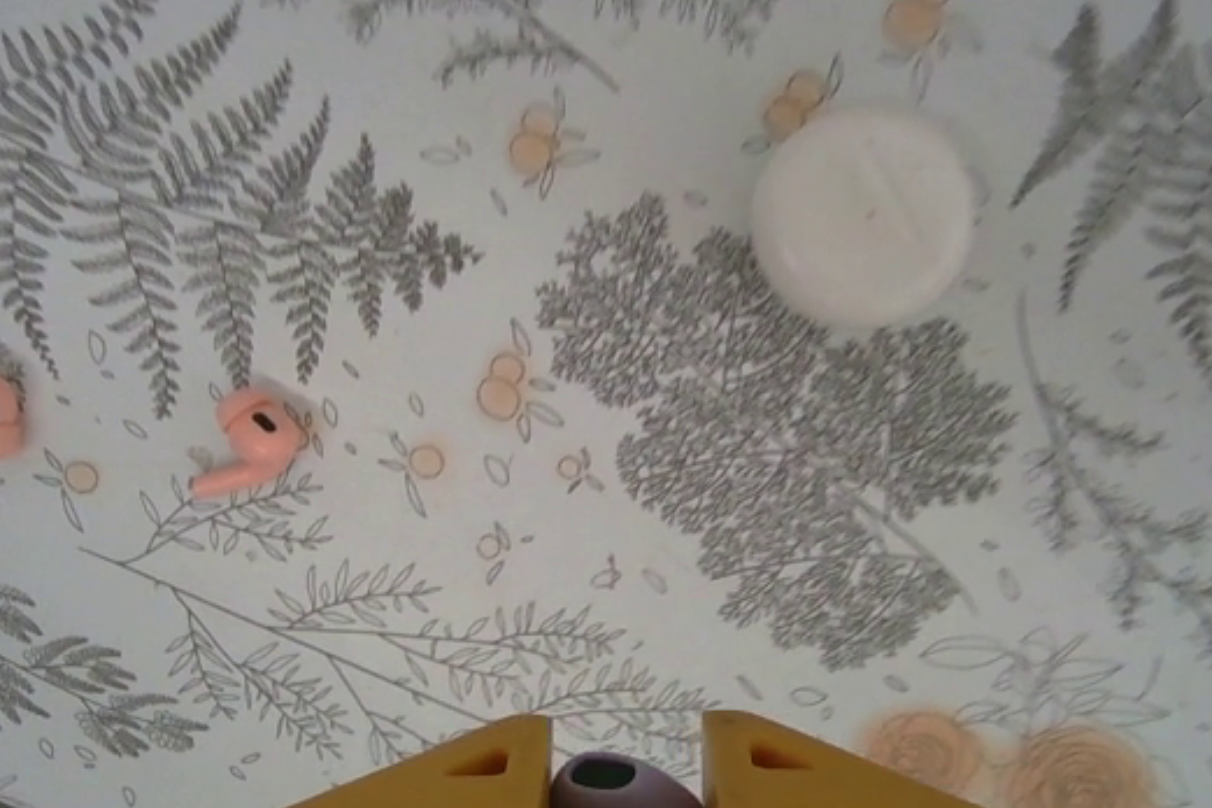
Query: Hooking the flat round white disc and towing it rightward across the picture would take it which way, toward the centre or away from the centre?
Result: Away from the centre
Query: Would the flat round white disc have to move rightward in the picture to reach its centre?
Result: No
